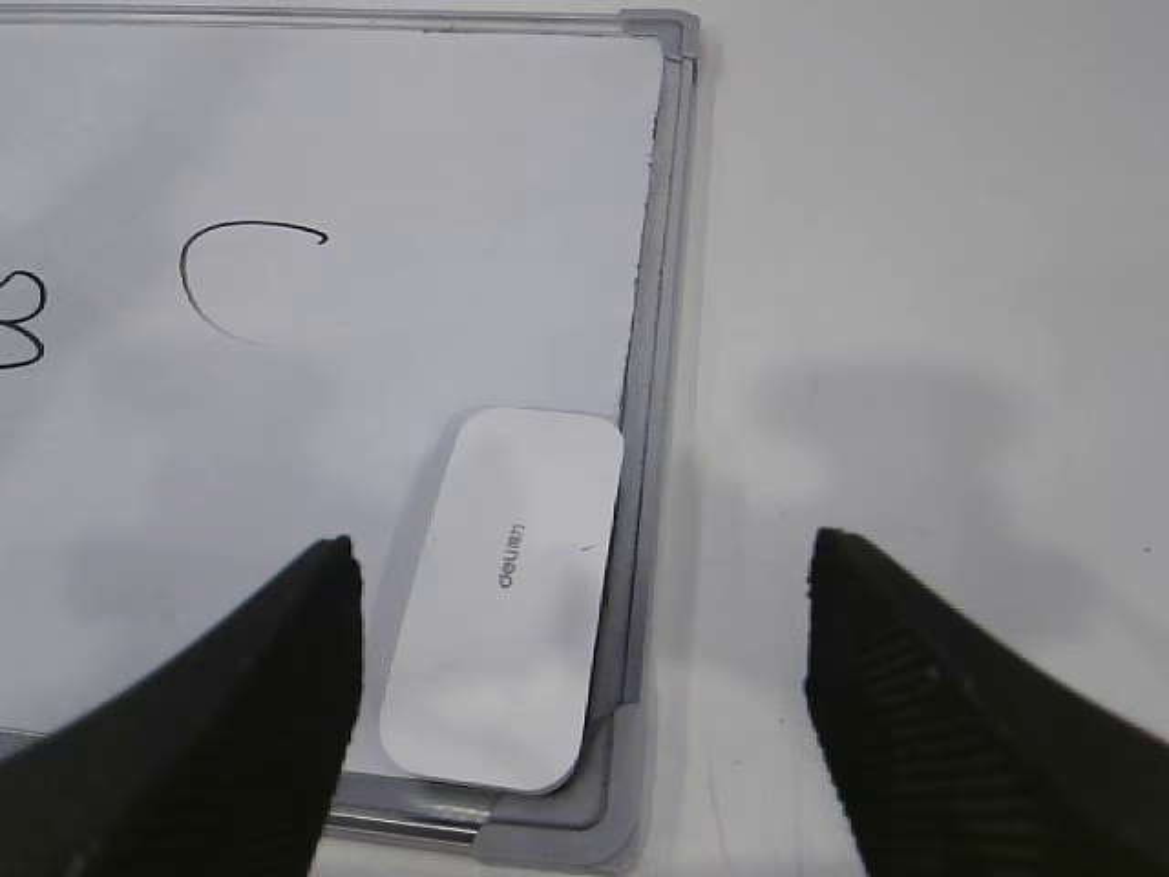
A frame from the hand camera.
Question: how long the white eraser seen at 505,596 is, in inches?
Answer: 5 in

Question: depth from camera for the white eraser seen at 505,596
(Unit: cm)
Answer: 29 cm

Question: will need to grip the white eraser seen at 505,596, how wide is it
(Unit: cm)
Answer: 6 cm

